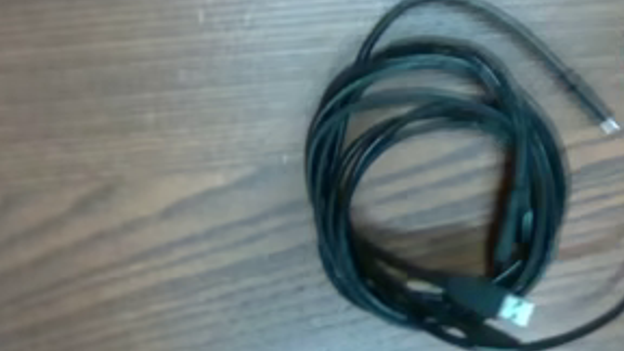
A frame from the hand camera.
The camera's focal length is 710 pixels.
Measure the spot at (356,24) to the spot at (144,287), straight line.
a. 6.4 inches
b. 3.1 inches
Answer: a
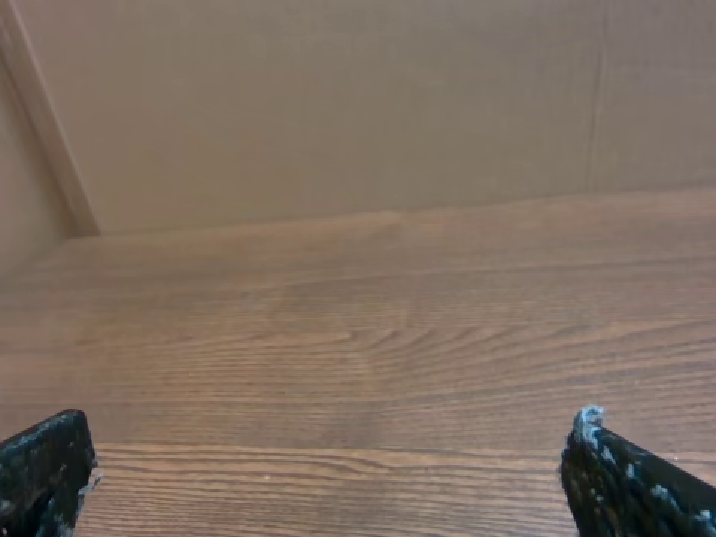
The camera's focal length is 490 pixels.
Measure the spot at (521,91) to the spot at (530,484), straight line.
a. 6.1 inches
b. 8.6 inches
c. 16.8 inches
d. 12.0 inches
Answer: c
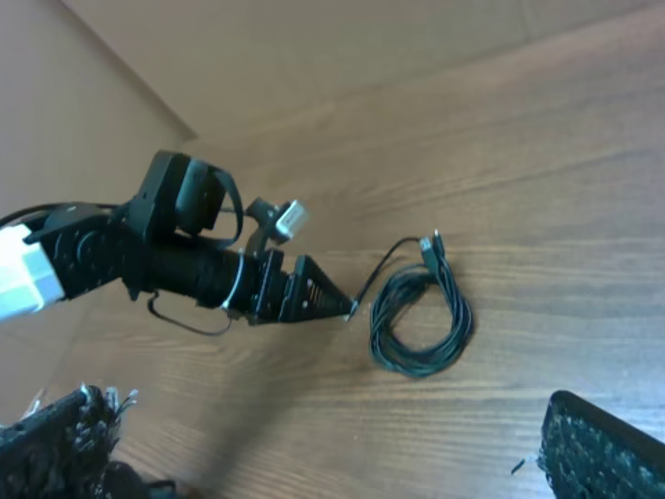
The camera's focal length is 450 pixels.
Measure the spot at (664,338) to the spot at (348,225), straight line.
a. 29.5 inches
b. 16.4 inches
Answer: b
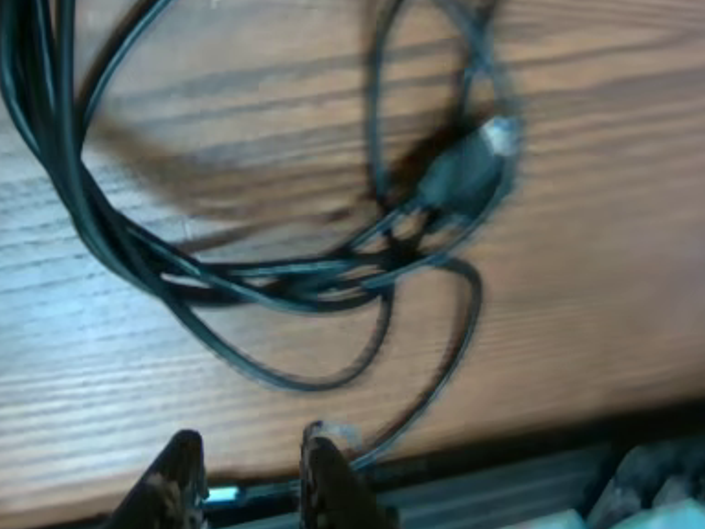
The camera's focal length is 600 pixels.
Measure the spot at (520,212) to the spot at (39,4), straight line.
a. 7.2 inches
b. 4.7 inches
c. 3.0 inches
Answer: a
